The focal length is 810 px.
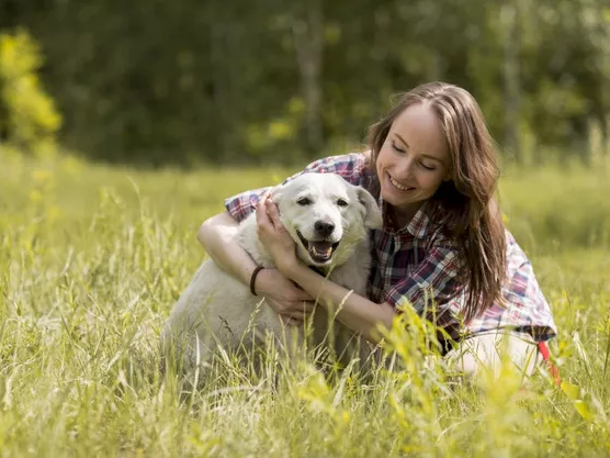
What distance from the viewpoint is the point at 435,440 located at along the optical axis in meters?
2.28

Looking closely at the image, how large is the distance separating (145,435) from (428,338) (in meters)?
0.85

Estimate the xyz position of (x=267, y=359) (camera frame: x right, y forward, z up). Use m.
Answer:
(-0.13, 2.84, -0.46)

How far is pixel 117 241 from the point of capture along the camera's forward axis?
4123mm

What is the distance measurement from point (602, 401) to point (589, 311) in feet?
3.31

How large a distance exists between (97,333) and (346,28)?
21.0 metres

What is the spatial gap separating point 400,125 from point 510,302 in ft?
3.06

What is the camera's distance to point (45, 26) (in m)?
24.6

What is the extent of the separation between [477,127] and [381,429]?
140 centimetres

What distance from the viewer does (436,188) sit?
331 cm

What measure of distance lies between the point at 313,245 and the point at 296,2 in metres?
19.2

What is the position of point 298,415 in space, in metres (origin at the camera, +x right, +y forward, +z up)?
(-0.02, 2.47, -0.57)

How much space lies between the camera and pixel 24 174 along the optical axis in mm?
10911

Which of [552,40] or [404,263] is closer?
[404,263]

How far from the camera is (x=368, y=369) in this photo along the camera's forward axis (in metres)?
3.23

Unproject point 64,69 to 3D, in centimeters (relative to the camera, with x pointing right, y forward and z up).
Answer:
(-721, 2444, 476)

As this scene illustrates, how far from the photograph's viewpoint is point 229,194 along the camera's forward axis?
30.2ft

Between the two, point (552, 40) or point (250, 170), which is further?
point (552, 40)

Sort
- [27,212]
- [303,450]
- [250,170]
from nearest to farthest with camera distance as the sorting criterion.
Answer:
[303,450] < [27,212] < [250,170]

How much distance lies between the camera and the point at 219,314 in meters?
3.39

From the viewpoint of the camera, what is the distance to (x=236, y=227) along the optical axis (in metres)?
3.64

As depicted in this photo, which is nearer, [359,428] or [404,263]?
[359,428]

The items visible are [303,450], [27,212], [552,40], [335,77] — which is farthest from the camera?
[335,77]
